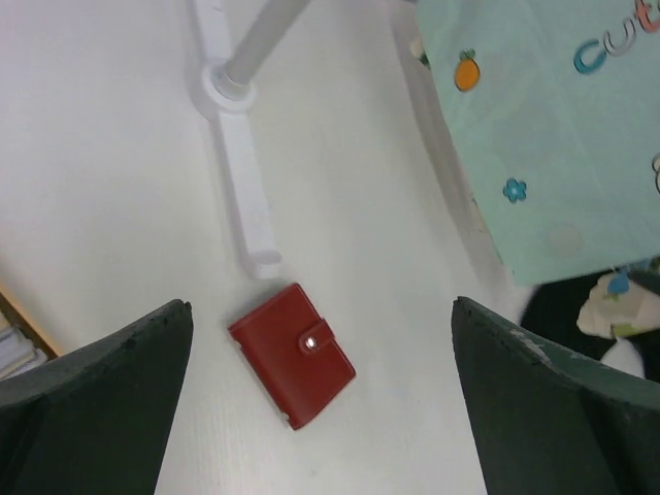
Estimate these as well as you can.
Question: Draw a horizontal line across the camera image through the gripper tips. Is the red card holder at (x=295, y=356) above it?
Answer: No.

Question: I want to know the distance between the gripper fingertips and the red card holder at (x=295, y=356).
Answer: Approximately 24.9cm.

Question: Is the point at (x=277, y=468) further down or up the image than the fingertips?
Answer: Down.

